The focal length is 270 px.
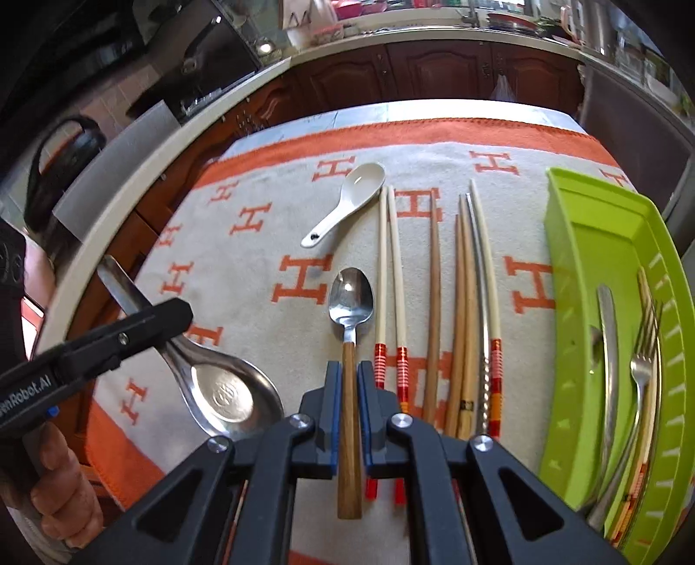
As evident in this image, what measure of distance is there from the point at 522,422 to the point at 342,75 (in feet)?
3.530

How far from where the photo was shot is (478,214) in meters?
0.181

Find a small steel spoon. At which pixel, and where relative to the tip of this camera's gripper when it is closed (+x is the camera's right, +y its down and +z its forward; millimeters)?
[351,300], offset (0, -36, 34)

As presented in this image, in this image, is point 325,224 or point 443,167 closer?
point 325,224

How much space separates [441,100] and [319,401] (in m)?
0.464

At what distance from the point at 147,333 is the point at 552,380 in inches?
8.27

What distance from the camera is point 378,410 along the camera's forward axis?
8.5 centimetres

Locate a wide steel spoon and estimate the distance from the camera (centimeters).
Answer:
[226,391], 11.4 centimeters

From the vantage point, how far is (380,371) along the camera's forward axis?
147 millimetres

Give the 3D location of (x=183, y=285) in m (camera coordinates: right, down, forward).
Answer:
(-0.181, -0.016, 0.251)

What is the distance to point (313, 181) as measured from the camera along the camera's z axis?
0.884 ft

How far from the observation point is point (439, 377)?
14.0 cm

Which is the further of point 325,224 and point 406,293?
point 325,224

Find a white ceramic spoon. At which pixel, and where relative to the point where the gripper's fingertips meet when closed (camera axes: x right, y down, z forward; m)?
[348,202], offset (-0.002, -0.122, 0.094)

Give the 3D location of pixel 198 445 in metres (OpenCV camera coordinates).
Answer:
(-0.113, 0.110, 0.155)

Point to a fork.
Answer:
[643,361]

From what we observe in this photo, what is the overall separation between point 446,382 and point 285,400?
99 millimetres

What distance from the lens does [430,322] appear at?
0.507 ft

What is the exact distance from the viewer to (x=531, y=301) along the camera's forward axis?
142 mm

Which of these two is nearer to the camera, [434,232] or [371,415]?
[371,415]

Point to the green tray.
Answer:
(608, 244)

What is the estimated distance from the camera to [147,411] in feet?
0.599
